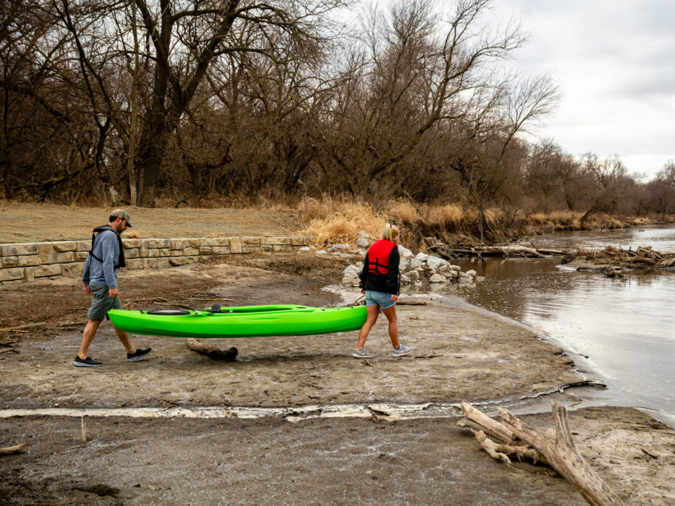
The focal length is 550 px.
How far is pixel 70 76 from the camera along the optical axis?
1687 centimetres

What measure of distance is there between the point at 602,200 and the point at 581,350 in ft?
121

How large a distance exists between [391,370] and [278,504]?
260 cm

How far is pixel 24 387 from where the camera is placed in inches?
188

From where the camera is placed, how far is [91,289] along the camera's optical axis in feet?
17.5

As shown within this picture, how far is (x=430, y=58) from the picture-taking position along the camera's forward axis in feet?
69.8

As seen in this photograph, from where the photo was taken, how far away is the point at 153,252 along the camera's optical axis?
1097 cm

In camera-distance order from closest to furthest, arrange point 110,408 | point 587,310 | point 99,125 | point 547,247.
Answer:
point 110,408, point 587,310, point 99,125, point 547,247

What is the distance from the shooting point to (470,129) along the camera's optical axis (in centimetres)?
2532

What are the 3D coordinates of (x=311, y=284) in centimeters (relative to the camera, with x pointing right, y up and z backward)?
(-53, -64, -1133)

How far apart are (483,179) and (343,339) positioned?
2169 centimetres

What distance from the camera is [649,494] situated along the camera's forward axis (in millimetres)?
3156

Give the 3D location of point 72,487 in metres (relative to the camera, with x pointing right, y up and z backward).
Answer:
(-1.48, -1.31, -3.12)

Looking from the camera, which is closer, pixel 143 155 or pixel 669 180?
pixel 143 155

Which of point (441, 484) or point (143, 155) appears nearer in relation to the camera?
point (441, 484)

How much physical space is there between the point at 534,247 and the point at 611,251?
2.90 meters

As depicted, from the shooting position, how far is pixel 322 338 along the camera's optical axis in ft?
22.7

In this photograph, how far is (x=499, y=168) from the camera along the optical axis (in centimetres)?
2660

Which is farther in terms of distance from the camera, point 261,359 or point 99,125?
point 99,125

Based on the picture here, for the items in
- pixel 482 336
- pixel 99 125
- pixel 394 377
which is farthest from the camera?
pixel 99 125

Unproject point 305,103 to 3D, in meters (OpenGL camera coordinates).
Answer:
(-1.15, 5.45, -19.98)

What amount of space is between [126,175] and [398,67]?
10.2 m

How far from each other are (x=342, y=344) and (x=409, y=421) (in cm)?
237
